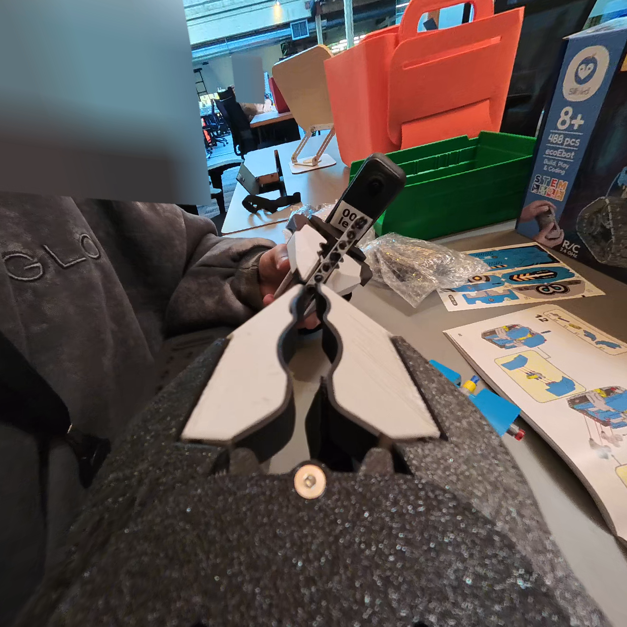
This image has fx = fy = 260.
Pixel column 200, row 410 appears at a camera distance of 0.070 m.
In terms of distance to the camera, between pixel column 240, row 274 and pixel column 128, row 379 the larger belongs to pixel column 240, row 274.
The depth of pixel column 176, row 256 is 0.345 m.
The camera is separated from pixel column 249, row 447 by 0.065 m.
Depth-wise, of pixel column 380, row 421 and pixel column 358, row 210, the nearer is pixel column 380, row 421.
